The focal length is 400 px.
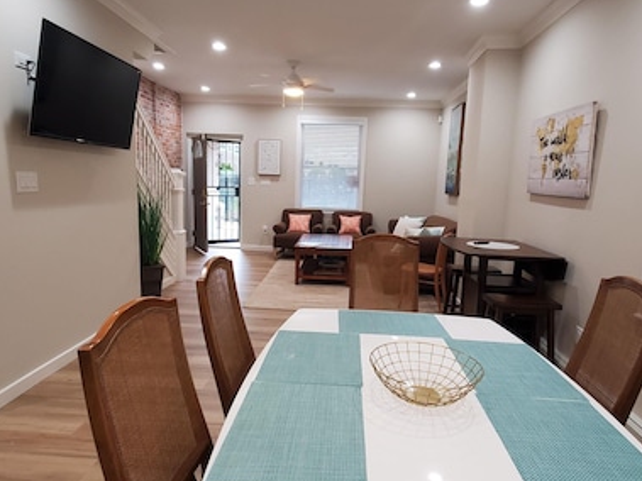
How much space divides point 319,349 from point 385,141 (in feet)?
20.0

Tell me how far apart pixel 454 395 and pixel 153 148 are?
4.45 metres

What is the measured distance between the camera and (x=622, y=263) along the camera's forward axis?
229cm

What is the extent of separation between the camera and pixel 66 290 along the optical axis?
2.73 meters

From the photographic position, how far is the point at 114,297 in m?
3.32

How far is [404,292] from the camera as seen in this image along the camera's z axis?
2095 mm

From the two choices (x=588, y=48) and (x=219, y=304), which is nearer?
(x=219, y=304)

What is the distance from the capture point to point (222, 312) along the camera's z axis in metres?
1.32

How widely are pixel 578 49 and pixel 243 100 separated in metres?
5.28

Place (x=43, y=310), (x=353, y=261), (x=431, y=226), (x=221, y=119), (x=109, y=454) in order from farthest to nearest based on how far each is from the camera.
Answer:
(x=221, y=119)
(x=431, y=226)
(x=43, y=310)
(x=353, y=261)
(x=109, y=454)

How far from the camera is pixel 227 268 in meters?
1.47

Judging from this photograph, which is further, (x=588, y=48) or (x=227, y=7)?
(x=227, y=7)

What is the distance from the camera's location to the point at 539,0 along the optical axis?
10.1ft

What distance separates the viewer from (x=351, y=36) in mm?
3877

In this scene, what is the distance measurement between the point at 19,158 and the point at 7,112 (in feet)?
0.82

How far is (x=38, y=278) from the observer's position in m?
2.47

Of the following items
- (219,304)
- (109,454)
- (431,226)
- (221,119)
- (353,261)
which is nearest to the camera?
(109,454)

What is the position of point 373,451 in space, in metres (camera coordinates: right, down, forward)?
(0.11, 0.44, 0.83)

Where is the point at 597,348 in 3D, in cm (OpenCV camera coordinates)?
(93, 37, 137)

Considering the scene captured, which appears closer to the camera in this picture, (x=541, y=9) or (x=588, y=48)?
(x=588, y=48)

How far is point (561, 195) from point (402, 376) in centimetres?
232

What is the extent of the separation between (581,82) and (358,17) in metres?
1.79

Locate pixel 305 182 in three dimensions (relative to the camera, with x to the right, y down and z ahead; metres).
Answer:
(-0.28, -1.02, 7.17)
